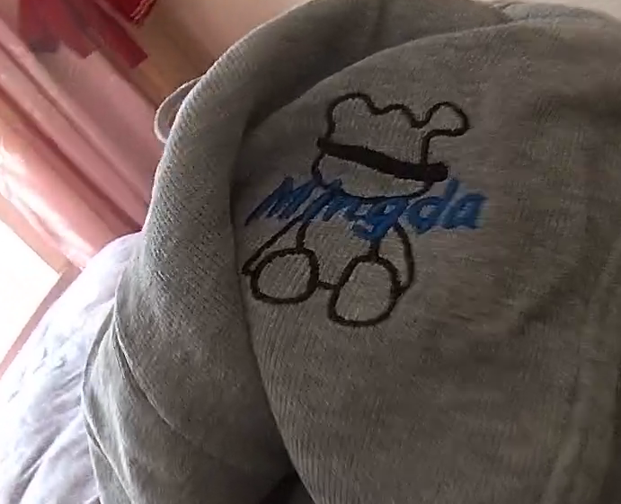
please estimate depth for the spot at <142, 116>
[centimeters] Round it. 183 centimeters.
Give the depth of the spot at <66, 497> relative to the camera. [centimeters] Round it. 77 centimeters.
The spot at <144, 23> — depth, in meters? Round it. 1.82 meters.
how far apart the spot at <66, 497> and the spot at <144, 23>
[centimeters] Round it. 143 centimeters.
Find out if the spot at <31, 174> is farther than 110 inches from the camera No.
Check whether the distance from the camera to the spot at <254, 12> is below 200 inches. Yes.
